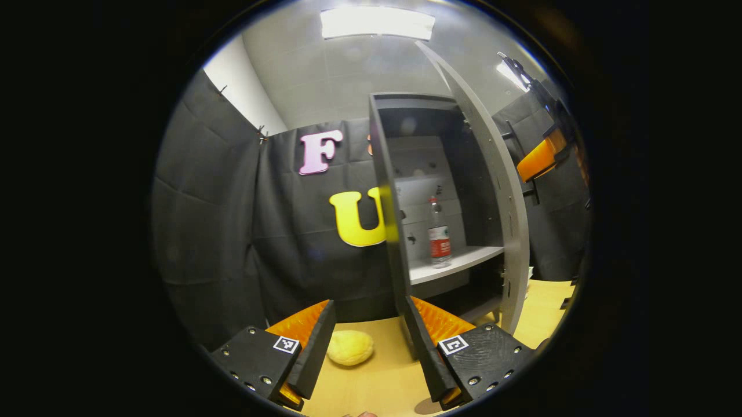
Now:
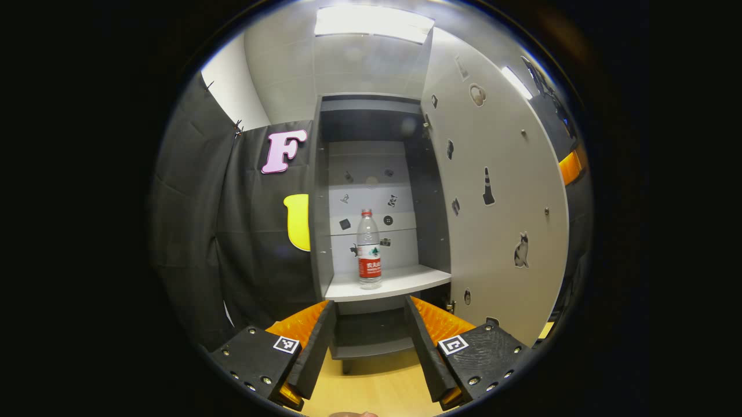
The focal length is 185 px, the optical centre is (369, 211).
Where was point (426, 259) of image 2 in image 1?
[473, 240]
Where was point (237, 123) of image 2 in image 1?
[260, 128]
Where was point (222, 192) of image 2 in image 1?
[257, 197]
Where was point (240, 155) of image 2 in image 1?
[271, 159]
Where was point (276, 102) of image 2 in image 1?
[292, 106]
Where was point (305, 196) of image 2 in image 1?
[353, 193]
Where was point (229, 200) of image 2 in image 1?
[267, 204]
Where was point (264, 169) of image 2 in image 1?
[302, 170]
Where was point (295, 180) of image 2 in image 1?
[338, 179]
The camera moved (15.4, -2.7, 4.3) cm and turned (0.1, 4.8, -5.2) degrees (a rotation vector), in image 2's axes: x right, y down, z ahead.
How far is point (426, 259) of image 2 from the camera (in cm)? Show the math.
Match in image 1: (473, 240)
Lens distortion: too large to triangulate
Estimated depth ≈ 62.5 cm
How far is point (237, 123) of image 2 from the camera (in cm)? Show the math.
Match in image 1: (260, 128)
Lens distortion: too large to triangulate
Estimated depth ≈ 108.0 cm
